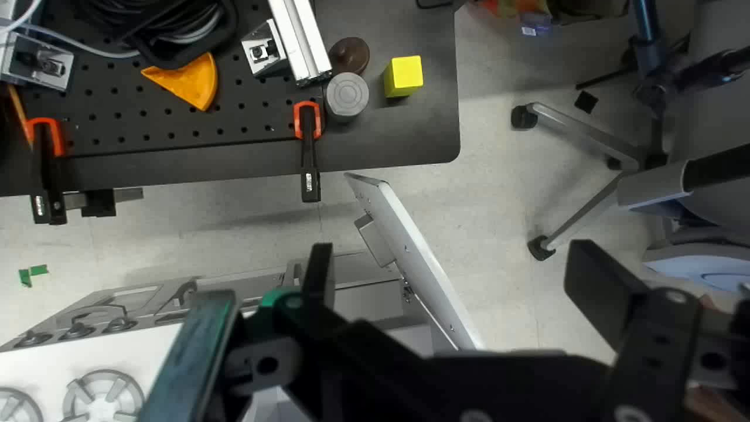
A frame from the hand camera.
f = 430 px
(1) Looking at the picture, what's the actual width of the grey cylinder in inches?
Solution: 1.7
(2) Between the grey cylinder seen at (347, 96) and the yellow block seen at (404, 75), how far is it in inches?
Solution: 2.4
